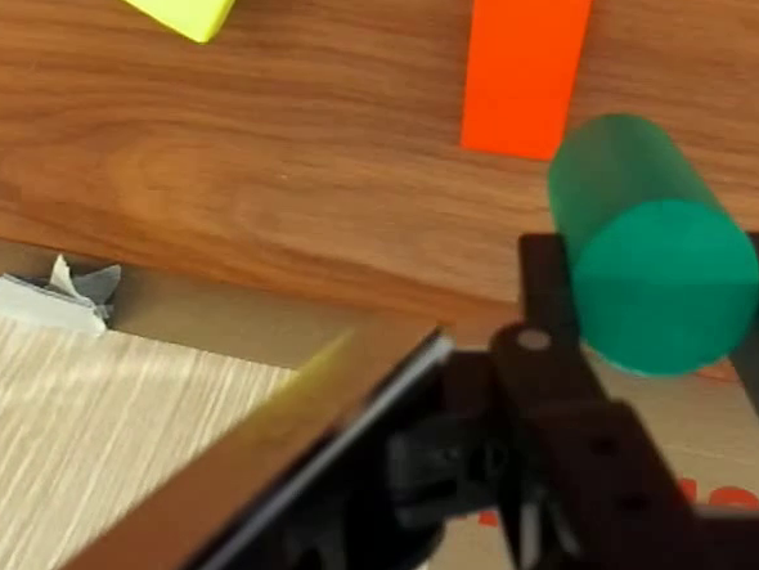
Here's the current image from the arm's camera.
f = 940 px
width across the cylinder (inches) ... 1.1
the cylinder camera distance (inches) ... 5.8
